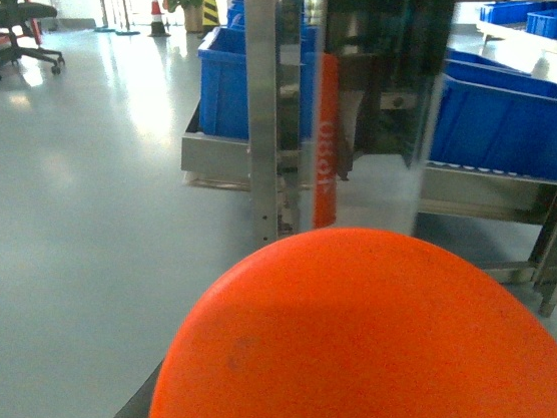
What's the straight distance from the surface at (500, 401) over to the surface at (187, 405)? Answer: ~0.050 metres
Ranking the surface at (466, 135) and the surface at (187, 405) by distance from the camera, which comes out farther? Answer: The surface at (466, 135)
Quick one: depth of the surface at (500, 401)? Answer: ~0.062 metres
